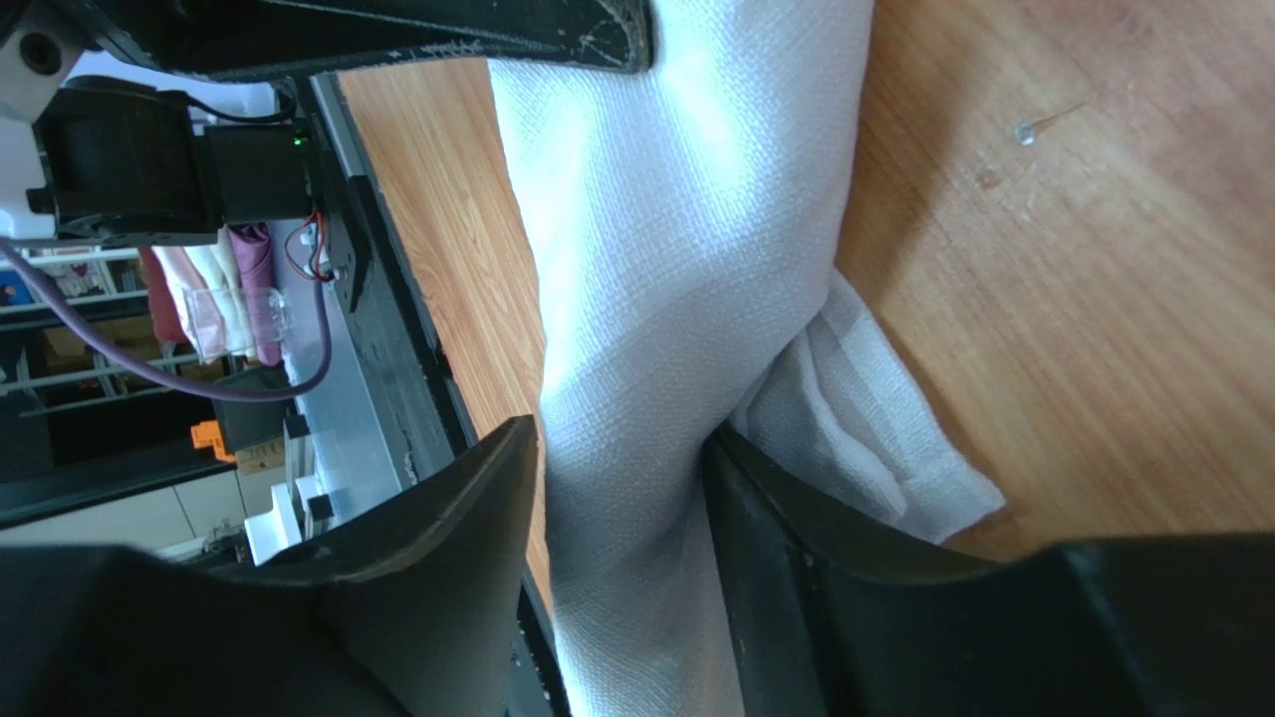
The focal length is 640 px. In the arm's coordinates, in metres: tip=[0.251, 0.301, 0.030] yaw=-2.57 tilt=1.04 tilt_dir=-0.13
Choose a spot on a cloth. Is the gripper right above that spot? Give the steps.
Cloth: at (679, 162)
Where the gripper would land: (692, 409)
Gap right in the image ≈ 0.028 m (measured parallel to the ground, though from here the point appears left of the landing spot)
Gap up in the image ≈ 0.060 m
Image right, in the arm's axes = (cos(yaw), sin(yaw)) = (cos(-2.57), sin(-2.57)) = (-0.841, -0.541)
Image up, in the arm's axes = (-sin(yaw), cos(yaw)) = (0.541, -0.841)
Move = gap right × image right + gap up × image up = 0.028 × (-0.841, -0.541) + 0.060 × (0.541, -0.841) = (0.009, -0.066) m
Target = tip + move = (0.251, 0.301) + (0.009, -0.066) = (0.260, 0.235) m
Length of the move = √(0.009² + (-0.066)²) = 0.067 m
Lined up (within 0.02 m)? 0.067 ≥ 0.02, so no
